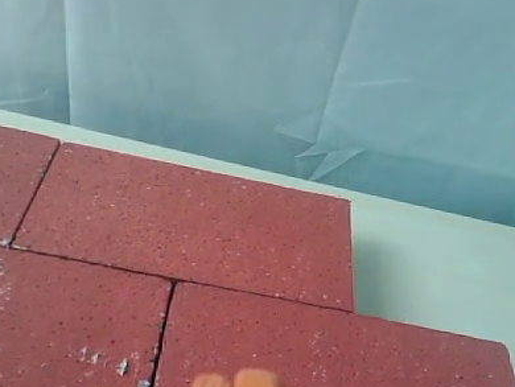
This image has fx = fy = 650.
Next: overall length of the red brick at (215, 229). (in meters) around 0.235 meters
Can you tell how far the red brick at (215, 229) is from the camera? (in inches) around 19.0 inches
